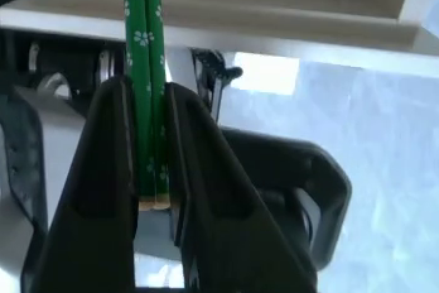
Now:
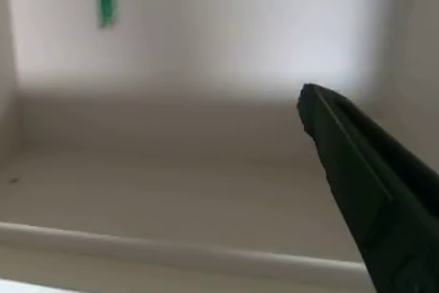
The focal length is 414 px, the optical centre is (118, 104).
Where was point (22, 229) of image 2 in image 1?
out of view
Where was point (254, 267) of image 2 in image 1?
[279, 19]
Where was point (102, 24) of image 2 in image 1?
out of view
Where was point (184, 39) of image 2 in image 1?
out of view
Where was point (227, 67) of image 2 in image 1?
out of view
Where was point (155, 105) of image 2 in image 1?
out of view
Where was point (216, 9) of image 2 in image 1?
out of view
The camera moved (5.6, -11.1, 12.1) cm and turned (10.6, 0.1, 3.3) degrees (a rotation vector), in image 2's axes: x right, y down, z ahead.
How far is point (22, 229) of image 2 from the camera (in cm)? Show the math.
Same point in image 1: out of view, so can't triangulate
Depth by eye ≈ 27.5 cm
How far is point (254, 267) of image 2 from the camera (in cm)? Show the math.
Same point in image 1: (279, 19)
Lens distortion: small
Corrected for the turn = (279, 19) rotated by (-10.6, -0.1, -3.3) degrees = (272, 88)
Shift in y = 88 - 267 = -179 px
Pixels from centre = 88 - 104 = -16 px
Depth = (focal length · move down - pixels from centre · move ahead) / shift = (414 · (-11.1) - (-16) · 12.1) / (-179) = (-4595.4 - (-193.6)) / (-179) = -4401.8 / (-179) = 24.6 cm
